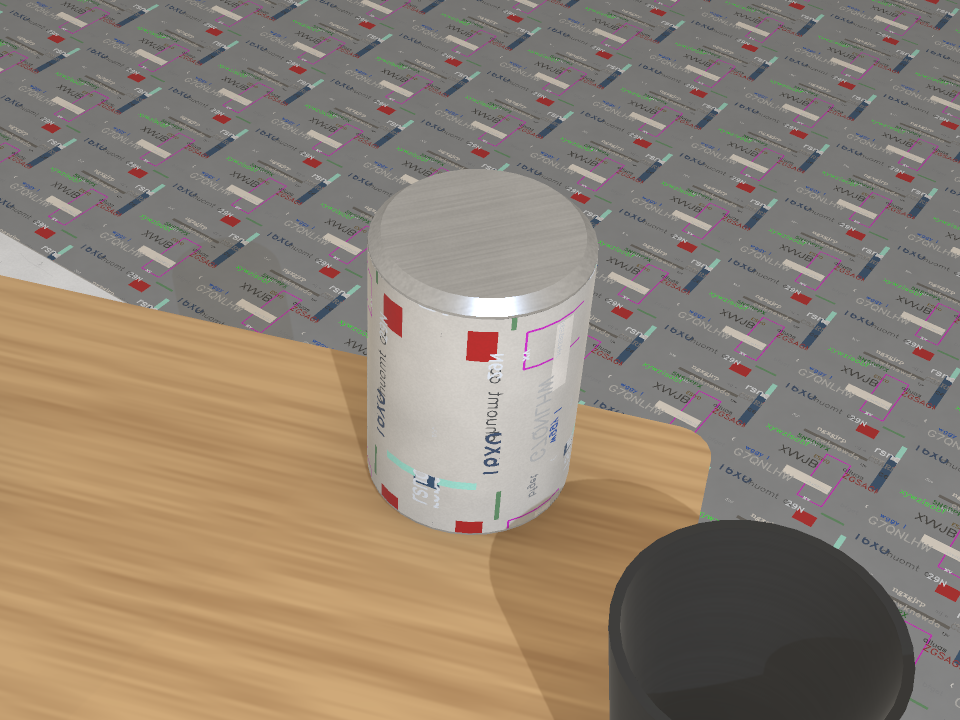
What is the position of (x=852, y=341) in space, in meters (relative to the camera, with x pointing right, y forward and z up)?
(0.500, 1.990, 0.025)

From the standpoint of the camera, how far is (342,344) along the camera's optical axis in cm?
193.3

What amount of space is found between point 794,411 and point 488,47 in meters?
0.922

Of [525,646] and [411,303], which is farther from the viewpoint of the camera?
[525,646]

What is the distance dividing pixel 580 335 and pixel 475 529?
0.083 metres

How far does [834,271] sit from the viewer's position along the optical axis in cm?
209.7

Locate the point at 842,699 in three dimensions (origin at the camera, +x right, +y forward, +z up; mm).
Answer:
(100, 410, -94)

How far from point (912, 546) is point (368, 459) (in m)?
1.330

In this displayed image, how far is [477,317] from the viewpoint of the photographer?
0.448 metres

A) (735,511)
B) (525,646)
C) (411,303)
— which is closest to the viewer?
(411,303)

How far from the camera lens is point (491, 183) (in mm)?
490

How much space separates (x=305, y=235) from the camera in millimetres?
2093

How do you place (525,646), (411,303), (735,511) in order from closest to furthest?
(411,303), (525,646), (735,511)

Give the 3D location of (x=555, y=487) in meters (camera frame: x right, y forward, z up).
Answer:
(0.027, 0.525, -0.045)

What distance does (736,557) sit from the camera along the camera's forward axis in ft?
1.348

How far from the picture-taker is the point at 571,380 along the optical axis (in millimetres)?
490

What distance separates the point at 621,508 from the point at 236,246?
1595mm

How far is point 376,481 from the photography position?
1.733ft

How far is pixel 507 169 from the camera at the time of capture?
2233mm

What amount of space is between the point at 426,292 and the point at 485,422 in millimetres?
53

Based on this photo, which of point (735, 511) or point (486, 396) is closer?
point (486, 396)

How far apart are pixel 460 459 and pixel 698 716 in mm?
113
